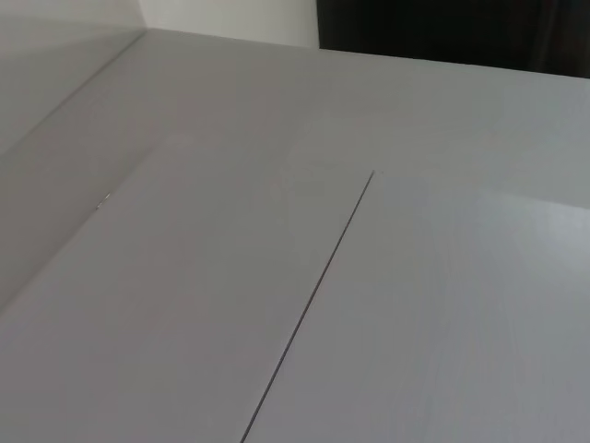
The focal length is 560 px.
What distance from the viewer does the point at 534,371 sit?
2.021ft

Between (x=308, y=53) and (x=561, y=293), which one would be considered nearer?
(x=561, y=293)

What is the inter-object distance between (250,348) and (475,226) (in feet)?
1.158

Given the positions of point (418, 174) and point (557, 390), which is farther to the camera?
point (418, 174)

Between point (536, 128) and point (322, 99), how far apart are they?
1.249 ft

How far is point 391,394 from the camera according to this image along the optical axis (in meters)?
0.613

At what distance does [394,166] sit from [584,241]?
292 millimetres

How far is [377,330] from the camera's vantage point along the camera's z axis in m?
0.673

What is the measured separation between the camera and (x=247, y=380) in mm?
644

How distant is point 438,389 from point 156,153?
632 mm

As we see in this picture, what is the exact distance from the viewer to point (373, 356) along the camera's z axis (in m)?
0.649

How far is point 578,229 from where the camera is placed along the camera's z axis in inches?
29.80

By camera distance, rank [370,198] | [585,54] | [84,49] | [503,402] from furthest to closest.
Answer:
1. [585,54]
2. [84,49]
3. [370,198]
4. [503,402]

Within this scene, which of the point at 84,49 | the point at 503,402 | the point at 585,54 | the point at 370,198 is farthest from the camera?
the point at 585,54

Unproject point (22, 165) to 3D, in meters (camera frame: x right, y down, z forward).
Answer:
(-0.481, -0.105, 1.024)

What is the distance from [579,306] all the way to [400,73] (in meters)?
0.606

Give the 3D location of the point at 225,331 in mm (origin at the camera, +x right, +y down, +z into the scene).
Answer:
(-79, 134, 697)

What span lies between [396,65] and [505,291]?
599 millimetres

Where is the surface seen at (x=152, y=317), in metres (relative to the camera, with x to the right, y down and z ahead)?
(-0.176, 0.121, 0.726)

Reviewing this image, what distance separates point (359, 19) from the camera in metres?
2.193

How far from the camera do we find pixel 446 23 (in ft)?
6.694

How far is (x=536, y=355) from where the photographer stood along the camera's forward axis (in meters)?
0.629

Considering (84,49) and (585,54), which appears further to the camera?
(585,54)
